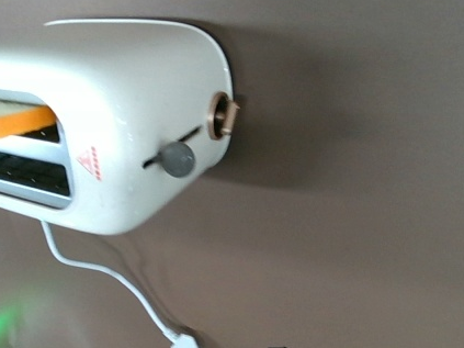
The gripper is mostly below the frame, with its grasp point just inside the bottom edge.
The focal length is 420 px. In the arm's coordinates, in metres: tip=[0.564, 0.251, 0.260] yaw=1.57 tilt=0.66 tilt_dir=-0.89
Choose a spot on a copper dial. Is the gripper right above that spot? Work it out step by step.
Copper dial: at (225, 116)
Spot straight below the gripper: (327, 125)
Error right in the image: about -0.072 m
Error up in the image: about 0.010 m
Image right, in the arm's axes = (cos(yaw), sin(yaw)) = (cos(1.57), sin(1.57)) = (0.001, 1.000)
Image up, in the arm's axes = (-sin(yaw), cos(yaw)) = (-1.000, 0.001)
Move = error right * image right + error up * image up = -0.072 * (0.001, 1.000) + 0.010 * (-1.000, 0.001) = (-0.010, -0.072) m
New position = tip + move = (0.564, 0.251) + (-0.010, -0.072) = (0.554, 0.179) m
Distance to move = sqrt((-0.010)^2 + (-0.072)^2) = 0.073 m
Lined up (within 0.02 m)? 0.073 >= 0.02, so no
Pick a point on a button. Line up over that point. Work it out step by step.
Button: at (178, 157)
Spot straight below the gripper: (327, 125)
Error right in the image: about -0.064 m
Error up in the image: about 0.011 m, ignoring height (the point only appears below the landing spot because of the viewpoint)
Image right, in the arm's axes = (cos(yaw), sin(yaw)) = (cos(1.57), sin(1.57)) = (0.001, 1.000)
Image up, in the arm's axes = (-sin(yaw), cos(yaw)) = (-1.000, 0.001)
Move = error right * image right + error up * image up = -0.064 * (0.001, 1.000) + 0.011 * (-1.000, 0.001) = (-0.011, -0.064) m
New position = tip + move = (0.564, 0.251) + (-0.011, -0.064) = (0.553, 0.187) m
Distance to move = sqrt((-0.011)^2 + (-0.064)^2) = 0.065 m
Lined up already (within 0.02 m)? 0.065 >= 0.02, so no
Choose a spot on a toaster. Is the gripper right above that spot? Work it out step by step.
Toaster: at (116, 81)
Spot straight below the gripper: (327, 125)
Error right in the image: about -0.099 m
Error up in the image: about 0.058 m
Image right, in the arm's axes = (cos(yaw), sin(yaw)) = (cos(1.57), sin(1.57)) = (0.001, 1.000)
Image up, in the arm's axes = (-sin(yaw), cos(yaw)) = (-1.000, 0.001)
Move = error right * image right + error up * image up = -0.099 * (0.001, 1.000) + 0.058 * (-1.000, 0.001) = (-0.058, -0.099) m
New position = tip + move = (0.564, 0.251) + (-0.058, -0.099) = (0.506, 0.152) m
Distance to move = sqrt((-0.058)^2 + (-0.099)^2) = 0.115 m
Lined up (within 0.02 m)? 0.115 >= 0.02, so no
